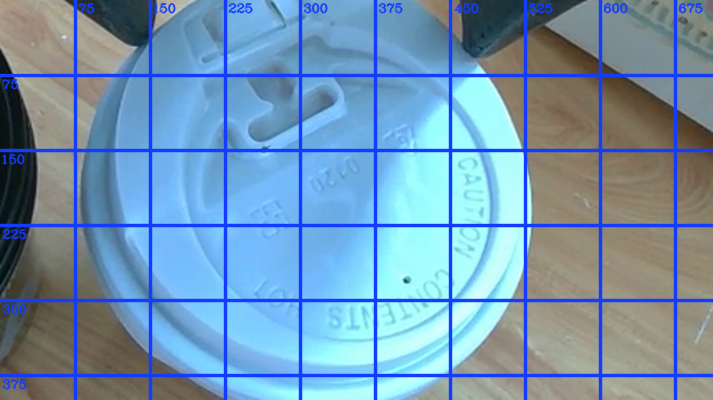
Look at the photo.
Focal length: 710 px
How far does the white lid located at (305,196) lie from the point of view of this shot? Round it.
0.13 m.
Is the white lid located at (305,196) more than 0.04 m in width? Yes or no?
Yes.
